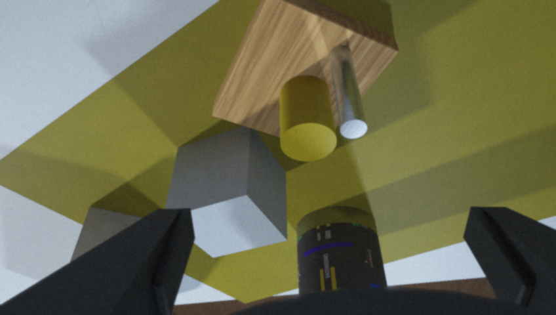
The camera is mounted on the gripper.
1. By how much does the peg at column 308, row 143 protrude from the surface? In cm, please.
3.4 centimetres
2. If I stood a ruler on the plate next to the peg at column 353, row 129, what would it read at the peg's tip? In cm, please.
5.0 centimetres
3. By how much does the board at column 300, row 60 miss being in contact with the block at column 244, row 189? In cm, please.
0.7 centimetres
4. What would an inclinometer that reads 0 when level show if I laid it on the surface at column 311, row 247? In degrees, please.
90°
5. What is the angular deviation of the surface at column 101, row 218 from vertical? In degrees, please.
0°
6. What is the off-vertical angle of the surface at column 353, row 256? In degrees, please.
0°
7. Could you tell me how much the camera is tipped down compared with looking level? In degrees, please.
41°
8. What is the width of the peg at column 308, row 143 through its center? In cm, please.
2.7 centimetres
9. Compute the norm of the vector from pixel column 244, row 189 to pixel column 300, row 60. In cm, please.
7.3 centimetres
